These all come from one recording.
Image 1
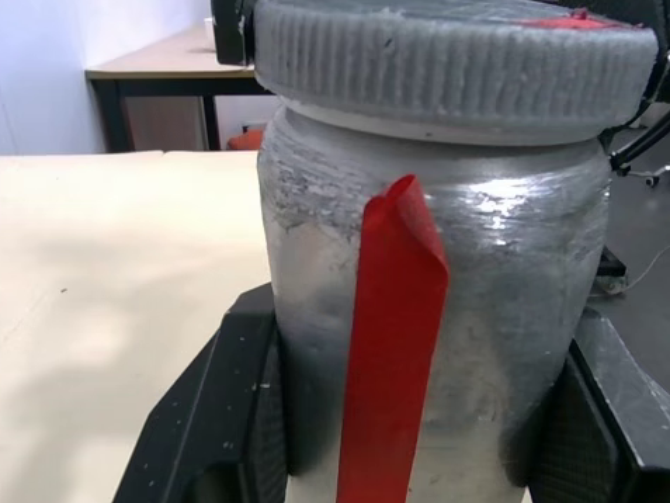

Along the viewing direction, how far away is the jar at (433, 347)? I'd say 6.1 centimetres.
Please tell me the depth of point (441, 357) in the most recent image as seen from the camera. 6.1 centimetres.
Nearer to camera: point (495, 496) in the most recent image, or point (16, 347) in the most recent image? Point (495, 496) in the most recent image is nearer the lens.
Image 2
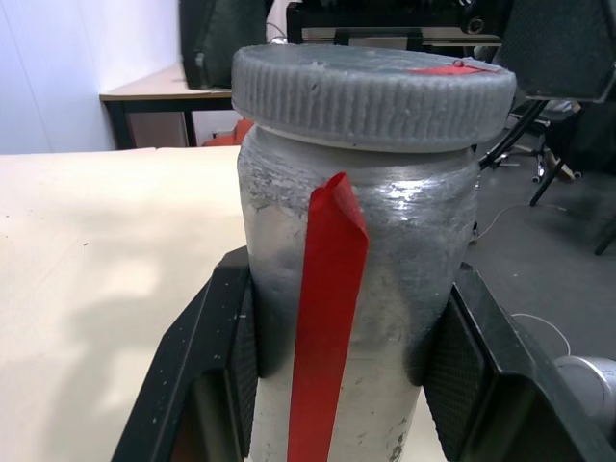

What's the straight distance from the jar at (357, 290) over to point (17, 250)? It comes to 47.6 centimetres.
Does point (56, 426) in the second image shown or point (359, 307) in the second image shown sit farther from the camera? Looks like point (56, 426) in the second image shown.
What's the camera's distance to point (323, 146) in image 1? 6.1 centimetres or so.
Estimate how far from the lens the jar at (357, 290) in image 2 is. Estimated at 6.1 centimetres.
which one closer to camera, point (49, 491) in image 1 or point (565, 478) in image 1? Going with point (565, 478) in image 1.
